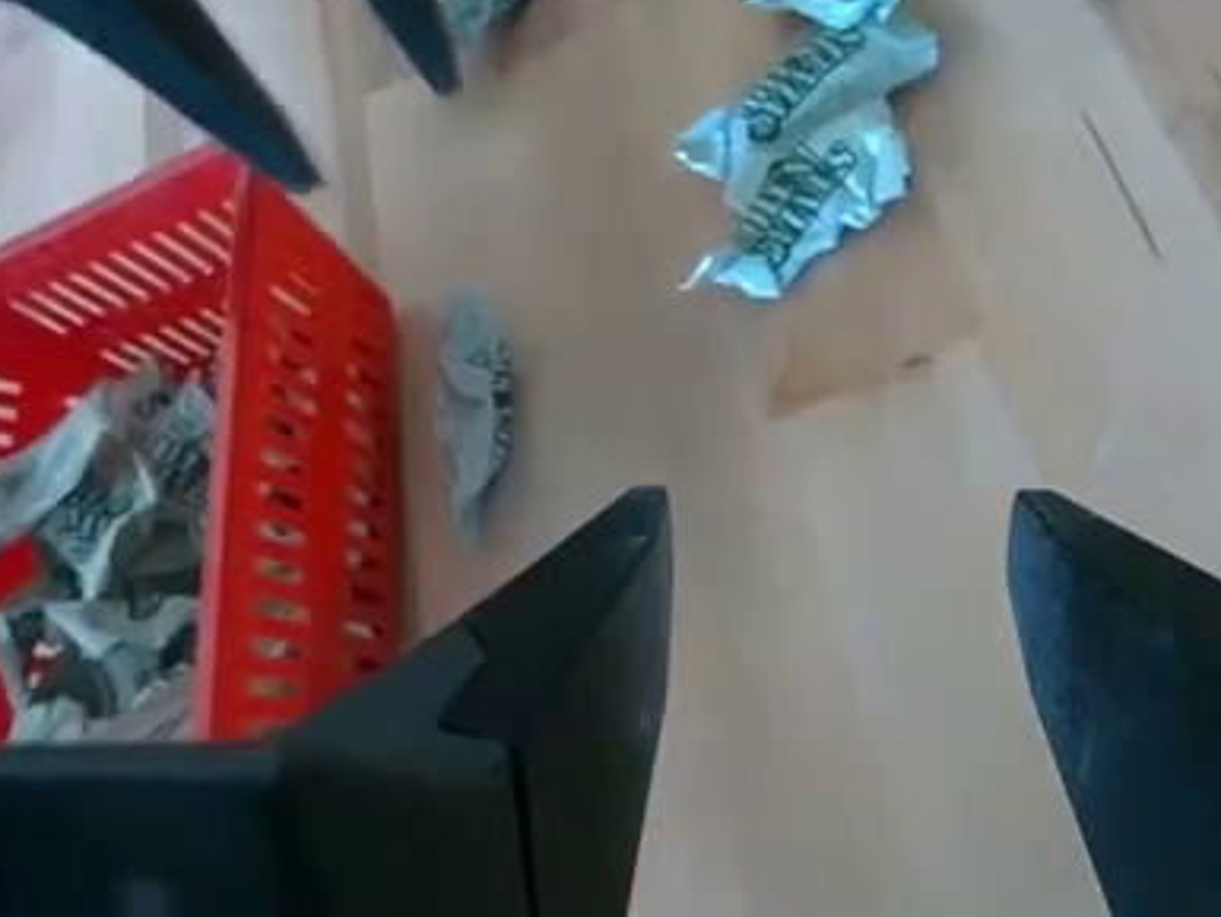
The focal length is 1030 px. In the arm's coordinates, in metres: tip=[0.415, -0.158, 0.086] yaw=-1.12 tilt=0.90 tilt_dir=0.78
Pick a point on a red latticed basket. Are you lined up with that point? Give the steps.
Red latticed basket: pixel (188, 271)
Going straight down, the gripper lands at: (980, 662)
Offset right in the image ~ -0.161 m
Offset up in the image ~ 0.090 m
Image right, in the arm's axes = (cos(yaw), sin(yaw)) = (cos(-1.12), sin(-1.12)) = (0.436, -0.900)
Image up, in the arm's axes = (-sin(yaw), cos(yaw)) = (0.900, 0.436)
Move = offset right * image right + offset up * image up = -0.161 * (0.436, -0.900) + 0.090 * (0.900, 0.436) = (0.011, 0.184) m
New position = tip + move = (0.415, -0.158) + (0.011, 0.184) = (0.426, 0.026) m
Distance to move = sqrt(0.011**2 + 0.184**2) = 0.184 m
Lined up (within 0.02 m)? 0.184 >= 0.02, so no
